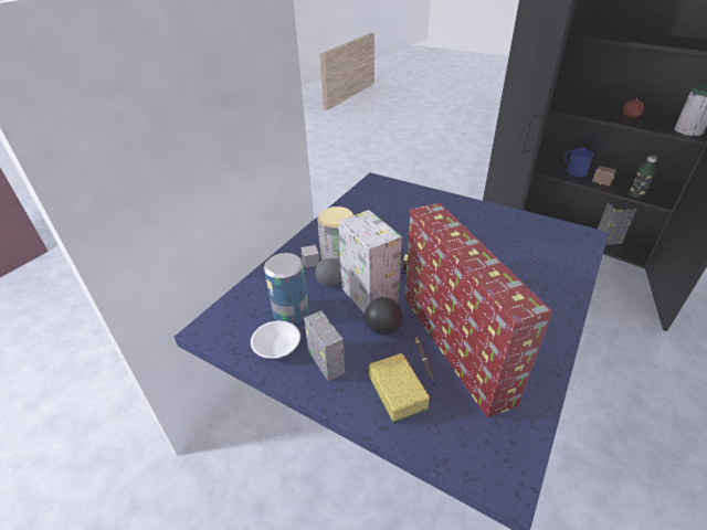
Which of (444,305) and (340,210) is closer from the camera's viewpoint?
(444,305)

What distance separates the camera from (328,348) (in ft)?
2.163

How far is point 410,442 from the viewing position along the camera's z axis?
2.044 feet

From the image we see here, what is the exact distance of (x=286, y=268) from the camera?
2.423 feet

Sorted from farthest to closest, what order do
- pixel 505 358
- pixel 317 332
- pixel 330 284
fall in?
1. pixel 330 284
2. pixel 317 332
3. pixel 505 358

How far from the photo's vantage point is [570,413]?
4.400 feet

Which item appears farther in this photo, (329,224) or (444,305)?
(329,224)

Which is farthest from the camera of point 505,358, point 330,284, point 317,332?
point 330,284

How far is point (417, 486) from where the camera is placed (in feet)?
3.883

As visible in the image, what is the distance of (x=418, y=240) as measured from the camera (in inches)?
28.66

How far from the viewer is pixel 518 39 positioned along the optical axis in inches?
65.90

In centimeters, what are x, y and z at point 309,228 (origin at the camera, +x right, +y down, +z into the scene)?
(-10.4, -8.8, 105.0)

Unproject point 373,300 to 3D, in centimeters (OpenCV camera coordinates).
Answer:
(3.5, 6.2, 76.2)

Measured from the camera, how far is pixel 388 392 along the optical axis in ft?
2.122

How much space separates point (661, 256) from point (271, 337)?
64.75 inches

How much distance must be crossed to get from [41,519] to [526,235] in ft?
4.617

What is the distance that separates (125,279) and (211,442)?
613 mm

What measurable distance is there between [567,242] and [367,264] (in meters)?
0.516

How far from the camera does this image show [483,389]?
0.639 meters

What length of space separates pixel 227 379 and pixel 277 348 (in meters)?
0.690

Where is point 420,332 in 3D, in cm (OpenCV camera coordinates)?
(11.8, 12.0, 78.3)

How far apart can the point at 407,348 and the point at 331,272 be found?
0.207m
